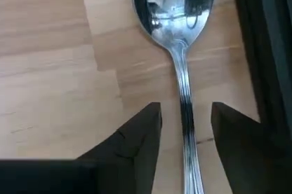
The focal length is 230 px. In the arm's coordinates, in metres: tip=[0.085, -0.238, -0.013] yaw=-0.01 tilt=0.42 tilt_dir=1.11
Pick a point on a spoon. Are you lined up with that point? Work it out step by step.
Spoon: pixel (176, 7)
Spot straight below the gripper: (185, 109)
Offset right in the picture ≈ -0.007 m
Offset up in the picture ≈ 0.046 m
Picture right, in the arm's axes = (cos(yaw), sin(yaw)) = (cos(-0.01), sin(-0.01)) = (1.000, -0.010)
Picture up, in the arm's axes = (-sin(yaw), cos(yaw)) = (0.010, 1.000)
Move = offset right × picture right + offset up × picture up = -0.007 × (1.000, -0.010) + 0.046 × (0.010, 1.000) = (-0.007, 0.046) m
New position = tip + move = (0.085, -0.238) + (-0.007, 0.046) = (0.078, -0.192) m
Length of the move = √((-0.007)² + 0.046²) = 0.047 m
Lined up (within 0.02 m)? 0.047 ≥ 0.02, so no
